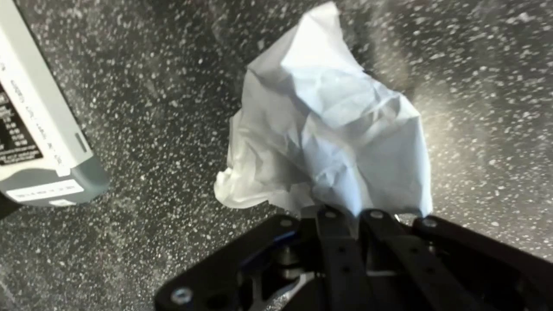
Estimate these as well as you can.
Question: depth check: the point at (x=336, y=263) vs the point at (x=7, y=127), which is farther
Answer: The point at (x=7, y=127).

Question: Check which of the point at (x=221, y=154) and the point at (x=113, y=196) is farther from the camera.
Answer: The point at (x=113, y=196).

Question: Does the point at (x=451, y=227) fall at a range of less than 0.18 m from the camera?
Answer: Yep.

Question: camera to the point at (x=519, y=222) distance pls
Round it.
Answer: Approximately 0.21 m.

